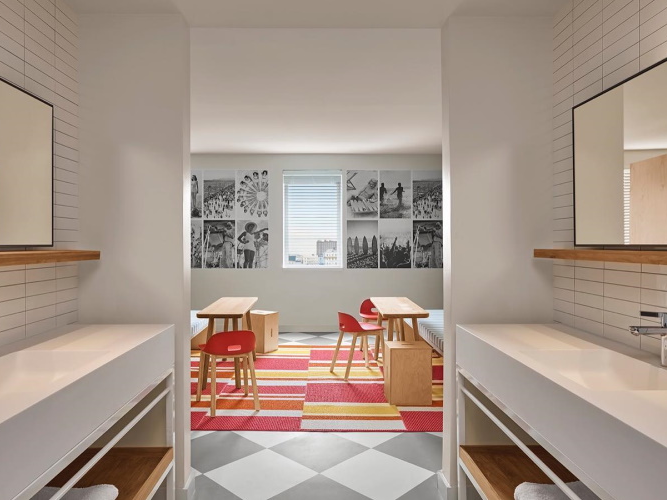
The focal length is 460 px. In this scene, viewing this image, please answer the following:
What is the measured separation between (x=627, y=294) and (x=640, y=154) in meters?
0.59

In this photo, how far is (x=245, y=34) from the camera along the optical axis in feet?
9.62

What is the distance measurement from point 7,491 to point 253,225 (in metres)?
5.85

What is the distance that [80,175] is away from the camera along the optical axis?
244 centimetres

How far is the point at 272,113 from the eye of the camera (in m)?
4.70

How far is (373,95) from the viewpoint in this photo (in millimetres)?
4184

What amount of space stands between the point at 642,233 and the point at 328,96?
296cm

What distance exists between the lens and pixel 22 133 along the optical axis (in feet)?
6.37

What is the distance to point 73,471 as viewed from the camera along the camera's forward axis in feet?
6.23

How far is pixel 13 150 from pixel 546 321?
8.89 feet

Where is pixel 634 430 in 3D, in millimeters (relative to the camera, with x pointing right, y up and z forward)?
(688, -414, 1096)

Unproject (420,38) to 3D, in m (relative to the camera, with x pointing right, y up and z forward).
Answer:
(0.56, 1.38, 3.05)

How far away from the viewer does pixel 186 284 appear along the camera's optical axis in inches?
98.6

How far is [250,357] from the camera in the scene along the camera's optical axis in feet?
12.6

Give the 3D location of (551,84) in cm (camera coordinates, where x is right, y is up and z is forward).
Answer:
(118, 90, 258)

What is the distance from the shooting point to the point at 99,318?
8.02ft

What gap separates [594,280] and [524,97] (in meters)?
1.04

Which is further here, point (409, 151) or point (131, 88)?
point (409, 151)

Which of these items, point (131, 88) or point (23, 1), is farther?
point (131, 88)

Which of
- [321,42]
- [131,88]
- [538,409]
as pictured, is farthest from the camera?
[321,42]

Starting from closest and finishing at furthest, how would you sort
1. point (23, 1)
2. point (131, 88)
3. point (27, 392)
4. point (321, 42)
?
point (27, 392) < point (23, 1) < point (131, 88) < point (321, 42)

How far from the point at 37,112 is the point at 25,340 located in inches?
40.6

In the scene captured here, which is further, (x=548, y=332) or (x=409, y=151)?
(x=409, y=151)
